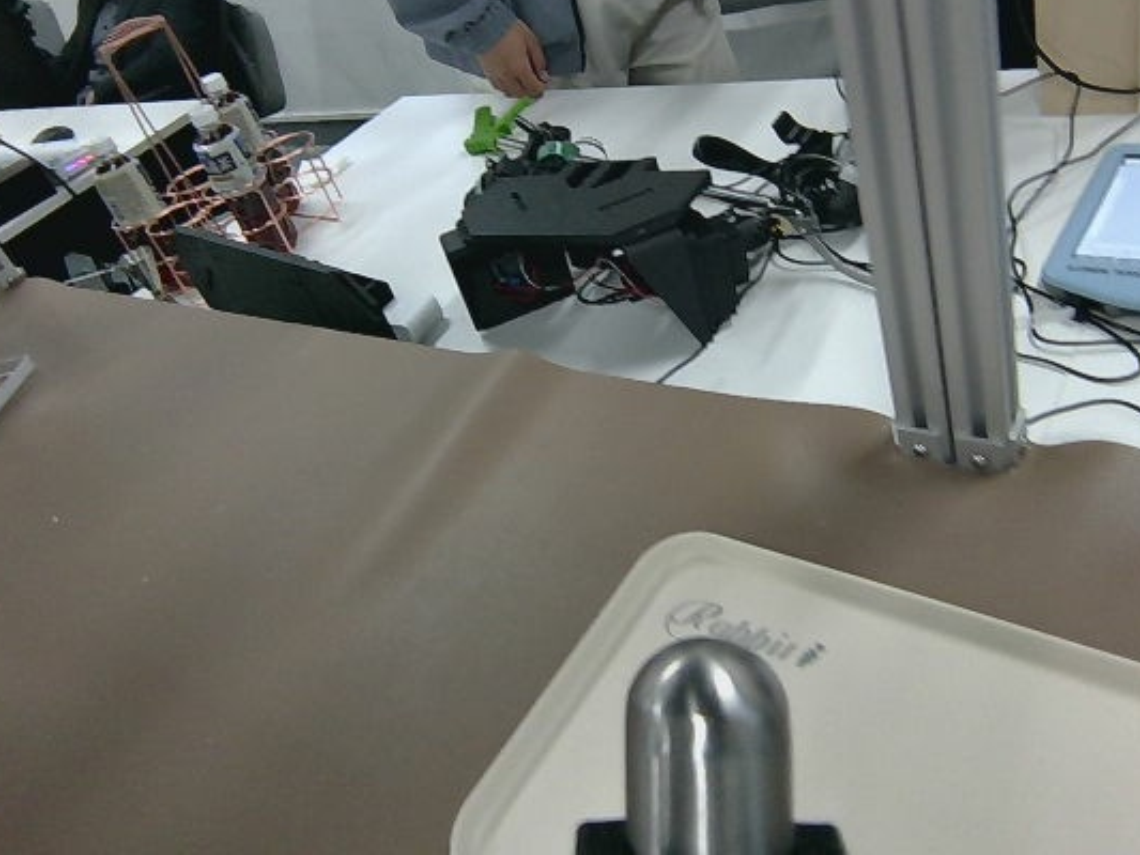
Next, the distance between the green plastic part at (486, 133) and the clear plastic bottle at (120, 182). Just about 48.2 cm.
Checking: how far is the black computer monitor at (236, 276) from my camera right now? Looks like 105.6 cm.
